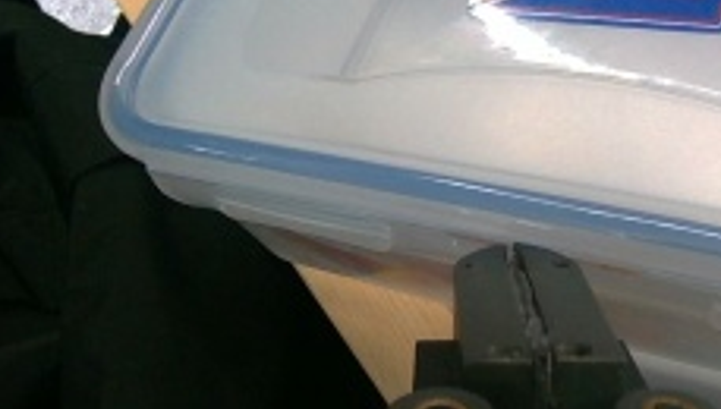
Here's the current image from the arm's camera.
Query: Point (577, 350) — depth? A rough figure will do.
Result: 8 cm.
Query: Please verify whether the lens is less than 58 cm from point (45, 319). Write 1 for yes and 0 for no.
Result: 1
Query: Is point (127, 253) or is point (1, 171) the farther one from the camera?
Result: Point (1, 171).
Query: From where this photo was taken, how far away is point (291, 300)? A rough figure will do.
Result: 23 cm.
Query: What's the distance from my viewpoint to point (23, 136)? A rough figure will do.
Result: 29 cm.
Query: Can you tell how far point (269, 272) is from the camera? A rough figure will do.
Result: 23 cm.
